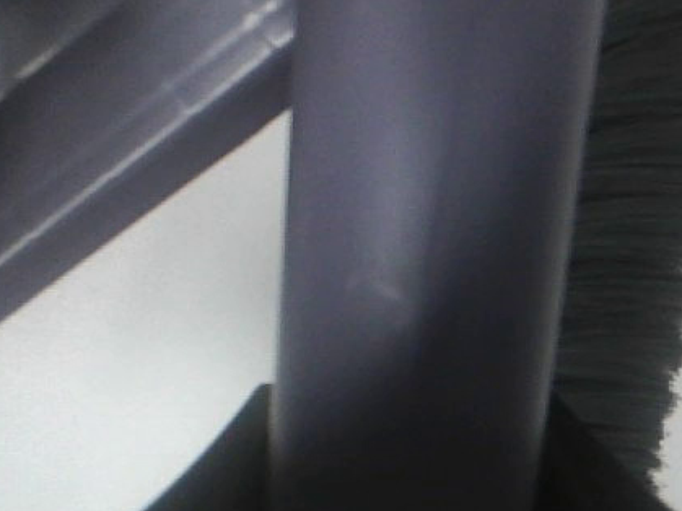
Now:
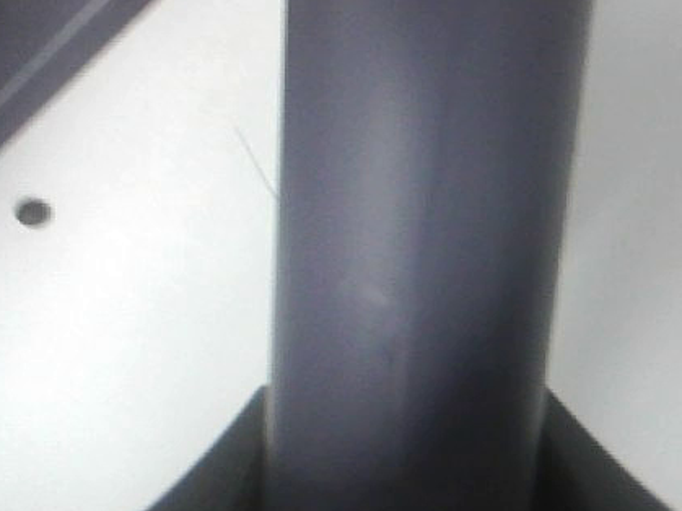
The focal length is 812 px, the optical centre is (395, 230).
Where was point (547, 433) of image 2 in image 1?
on the gripper
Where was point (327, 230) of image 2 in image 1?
moved
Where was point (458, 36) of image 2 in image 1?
moved
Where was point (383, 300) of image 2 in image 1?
moved
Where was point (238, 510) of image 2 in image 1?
on the gripper
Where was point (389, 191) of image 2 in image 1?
moved
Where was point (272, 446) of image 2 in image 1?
on the gripper
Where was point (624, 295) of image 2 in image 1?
out of view
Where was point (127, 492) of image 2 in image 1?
out of view
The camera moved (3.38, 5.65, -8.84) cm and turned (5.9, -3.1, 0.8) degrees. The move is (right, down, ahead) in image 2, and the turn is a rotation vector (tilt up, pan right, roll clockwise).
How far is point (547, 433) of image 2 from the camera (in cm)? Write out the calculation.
In image 1: it moves with the camera, so can't triangulate
Estimated depth ≈ 9.9 cm
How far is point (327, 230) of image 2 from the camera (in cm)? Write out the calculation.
In image 1: it moved, so can't triangulate
Estimated depth ≈ 8.3 cm
